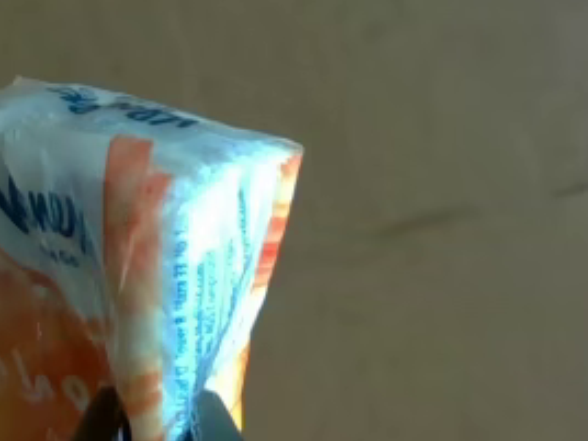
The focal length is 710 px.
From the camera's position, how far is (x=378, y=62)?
0.240m

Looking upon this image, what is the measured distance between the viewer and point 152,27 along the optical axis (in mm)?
246

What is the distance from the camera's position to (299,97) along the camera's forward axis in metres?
0.249

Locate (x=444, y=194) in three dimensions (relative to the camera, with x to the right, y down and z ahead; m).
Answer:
(0.049, -0.009, 0.256)

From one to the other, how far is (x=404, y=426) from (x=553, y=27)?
16.2 cm

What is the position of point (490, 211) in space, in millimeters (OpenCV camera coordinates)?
(64, -3, 257)

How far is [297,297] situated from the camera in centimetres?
28.4

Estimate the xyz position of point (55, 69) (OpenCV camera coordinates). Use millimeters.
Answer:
(-91, -58, 258)

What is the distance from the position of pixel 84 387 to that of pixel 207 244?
0.117 ft

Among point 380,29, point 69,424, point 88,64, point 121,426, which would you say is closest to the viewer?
point 121,426

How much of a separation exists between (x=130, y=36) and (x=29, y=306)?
17.0cm

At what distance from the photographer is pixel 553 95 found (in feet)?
0.774

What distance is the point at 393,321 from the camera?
28.2cm

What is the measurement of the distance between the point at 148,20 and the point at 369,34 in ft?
0.251

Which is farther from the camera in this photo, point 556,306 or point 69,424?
point 556,306

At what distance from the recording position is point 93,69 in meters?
0.256

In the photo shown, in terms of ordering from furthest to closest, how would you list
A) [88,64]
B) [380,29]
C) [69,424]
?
[88,64]
[380,29]
[69,424]

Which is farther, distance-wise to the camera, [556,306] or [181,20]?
[556,306]

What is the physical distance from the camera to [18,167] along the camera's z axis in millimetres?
87

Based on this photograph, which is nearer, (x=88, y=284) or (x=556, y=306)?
(x=88, y=284)

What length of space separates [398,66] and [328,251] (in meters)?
0.073

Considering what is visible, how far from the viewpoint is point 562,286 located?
0.867 feet

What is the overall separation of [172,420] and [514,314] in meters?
0.210
